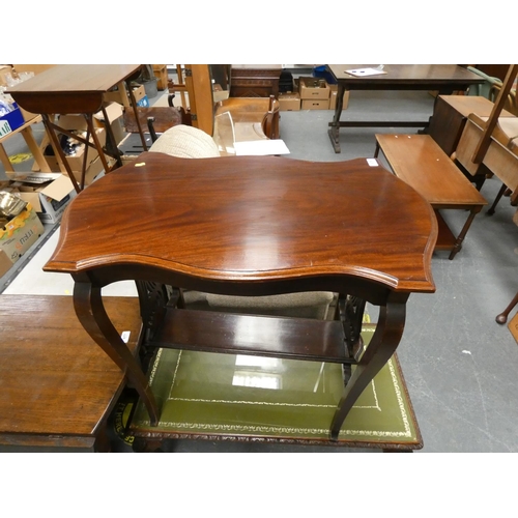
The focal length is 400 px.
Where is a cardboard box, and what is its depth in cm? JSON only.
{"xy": [45, 194], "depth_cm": 197.4}
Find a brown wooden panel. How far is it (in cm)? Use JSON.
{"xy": [253, 335], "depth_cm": 109.0}
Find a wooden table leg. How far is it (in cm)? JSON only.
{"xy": [111, 341], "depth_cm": 86.4}
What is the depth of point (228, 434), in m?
1.071
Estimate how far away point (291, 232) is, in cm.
76.1
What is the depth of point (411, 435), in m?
1.064
